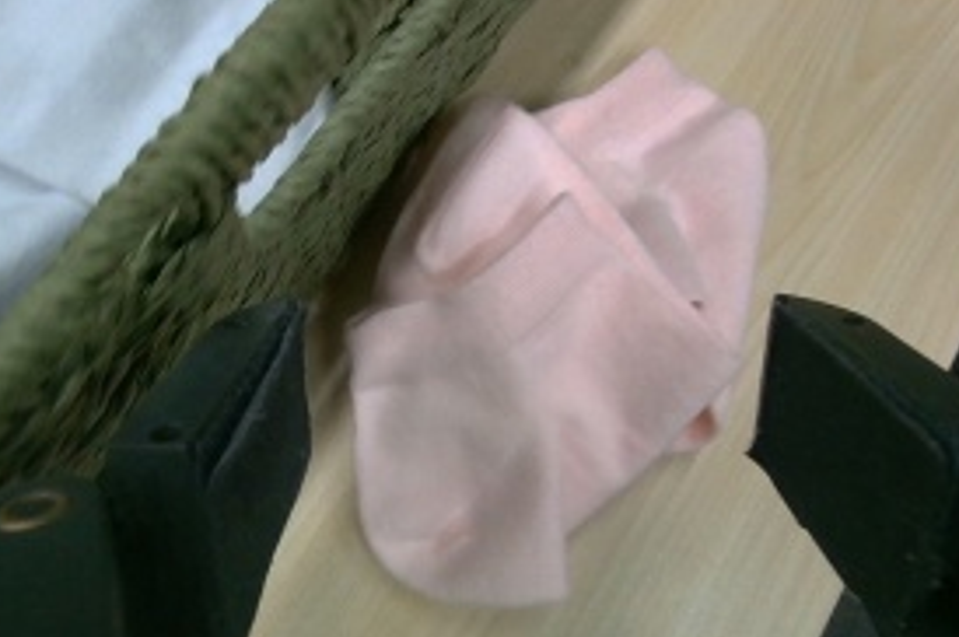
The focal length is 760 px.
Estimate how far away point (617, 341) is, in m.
0.18
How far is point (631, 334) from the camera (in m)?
0.18
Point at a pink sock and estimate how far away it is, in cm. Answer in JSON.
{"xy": [547, 337], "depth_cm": 18.0}
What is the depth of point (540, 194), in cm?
18.7
